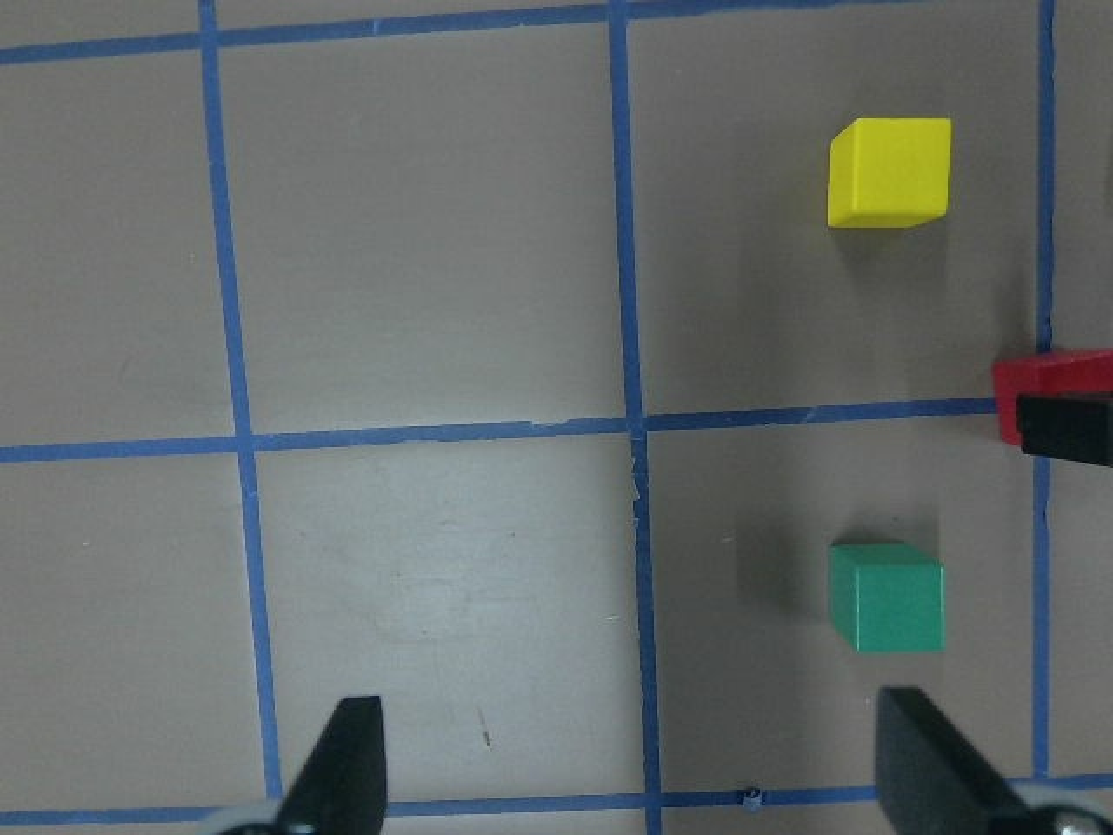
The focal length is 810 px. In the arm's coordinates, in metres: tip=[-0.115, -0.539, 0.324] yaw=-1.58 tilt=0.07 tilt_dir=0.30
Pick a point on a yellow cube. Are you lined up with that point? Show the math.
Yellow cube: pixel (891, 164)
Where the gripper would land: (598, 489)
Offset right in the image ≈ 0.154 m
Offset up in the image ≈ 0.175 m
Image right, in the arm's axes = (cos(yaw), sin(yaw)) = (cos(-1.58), sin(-1.58)) = (-0.009, -1.000)
Image up, in the arm's axes = (-sin(yaw), cos(yaw)) = (1.000, -0.009)
Move = offset right × image right + offset up × image up = 0.154 × (-0.009, -1.000) + 0.175 × (1.000, -0.009) = (0.174, -0.156) m
Target = tip + move = (-0.115, -0.539) + (0.174, -0.156) = (0.059, -0.695) m
Distance to move = √(0.174² + (-0.156)²) = 0.234 m
Lined up (within 0.02 m)? 0.234 ≥ 0.02, so no
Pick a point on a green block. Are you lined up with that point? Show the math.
Green block: pixel (887, 601)
Where the gripper would land: (598, 489)
Offset right in the image ≈ 0.156 m
Offset up in the image ≈ -0.057 m
Image right, in the arm's axes = (cos(yaw), sin(yaw)) = (cos(-1.58), sin(-1.58)) = (-0.009, -1.000)
Image up, in the arm's axes = (-sin(yaw), cos(yaw)) = (1.000, -0.009)
Move = offset right × image right + offset up × image up = 0.156 × (-0.009, -1.000) + (-0.057) × (1.000, -0.009) = (-0.058, -0.155) m
Target = tip + move = (-0.115, -0.539) + (-0.058, -0.155) = (-0.173, -0.694) m
Distance to move = √((-0.058)² + (-0.155)²) = 0.165 m
Lined up (within 0.02 m)? 0.165 ≥ 0.02, so no
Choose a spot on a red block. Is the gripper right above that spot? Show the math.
Red block: pixel (1061, 373)
Where the gripper would land: (598, 489)
Offset right in the image ≈ 0.245 m
Offset up in the image ≈ 0.065 m
Image right, in the arm's axes = (cos(yaw), sin(yaw)) = (cos(-1.58), sin(-1.58)) = (-0.009, -1.000)
Image up, in the arm's axes = (-sin(yaw), cos(yaw)) = (1.000, -0.009)
Move = offset right × image right + offset up × image up = 0.245 × (-0.009, -1.000) + 0.065 × (1.000, -0.009) = (0.063, -0.246) m
Target = tip + move = (-0.115, -0.539) + (0.063, -0.246) = (-0.052, -0.785) m
Distance to move = √(0.063² + (-0.246)²) = 0.254 m
Lined up (within 0.02 m)? 0.254 ≥ 0.02, so no
